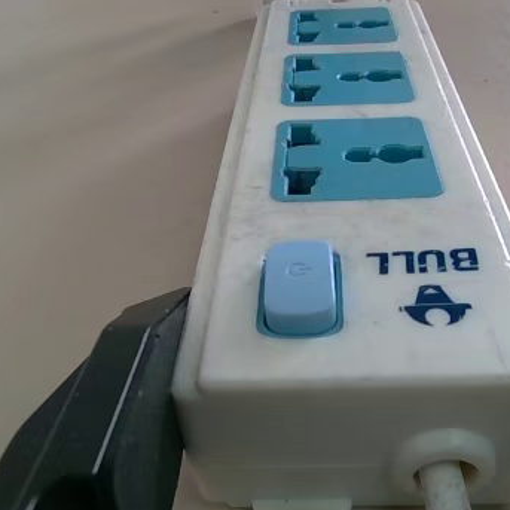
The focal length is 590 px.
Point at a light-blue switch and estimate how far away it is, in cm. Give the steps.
Position in the image: (299, 290)
Opposite edges: (262, 288), (336, 288)
Span in the image = 336 − 262 = 74 px
Actual span ≈ 1.1 cm
Depth = focal length × actual span / span in the image = 590 × 1.1 / 74 = 8.8 cm
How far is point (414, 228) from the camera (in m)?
0.10
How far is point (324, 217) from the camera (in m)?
0.10
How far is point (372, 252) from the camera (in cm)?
9.6
